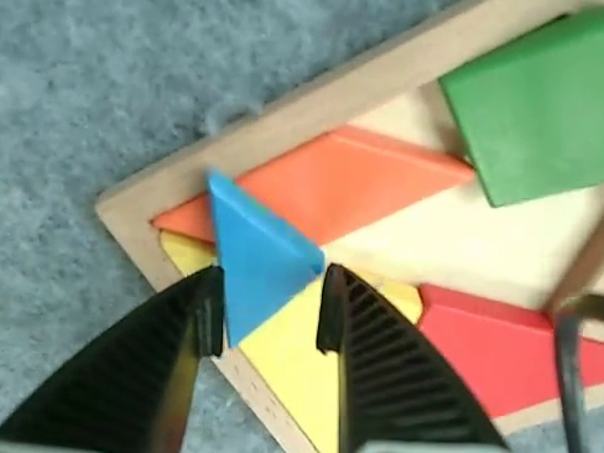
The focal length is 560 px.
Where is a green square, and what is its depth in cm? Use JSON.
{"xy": [548, 103], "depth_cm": 11.2}
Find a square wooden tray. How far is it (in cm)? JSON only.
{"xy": [345, 98], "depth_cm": 11.9}
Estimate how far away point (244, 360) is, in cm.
15.4
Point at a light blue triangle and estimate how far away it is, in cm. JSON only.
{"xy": [266, 251], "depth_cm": 12.1}
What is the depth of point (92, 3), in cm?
11.9
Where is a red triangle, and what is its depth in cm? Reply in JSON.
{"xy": [506, 347], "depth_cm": 14.6}
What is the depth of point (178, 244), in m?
0.135
